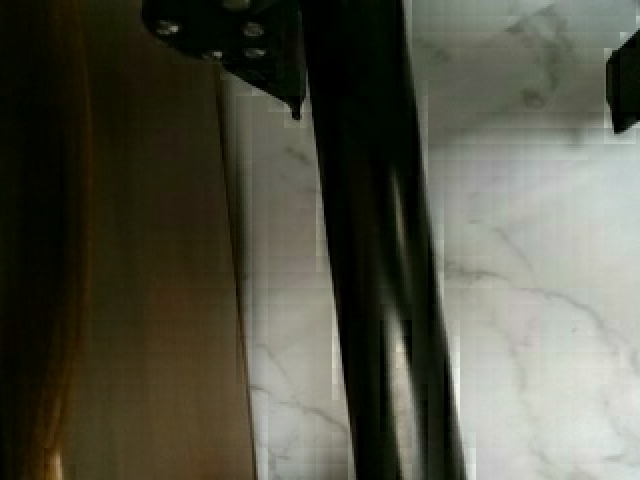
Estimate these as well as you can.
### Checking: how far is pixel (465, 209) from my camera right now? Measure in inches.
7.7 in

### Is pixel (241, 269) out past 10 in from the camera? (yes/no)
no

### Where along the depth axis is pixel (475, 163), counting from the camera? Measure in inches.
7.7 in

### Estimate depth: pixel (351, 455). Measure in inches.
7.8 in

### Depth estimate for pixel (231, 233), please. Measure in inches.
8.2 in

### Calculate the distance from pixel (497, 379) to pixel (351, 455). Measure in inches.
2.1 in

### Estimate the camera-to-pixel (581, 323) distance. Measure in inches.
7.4 in

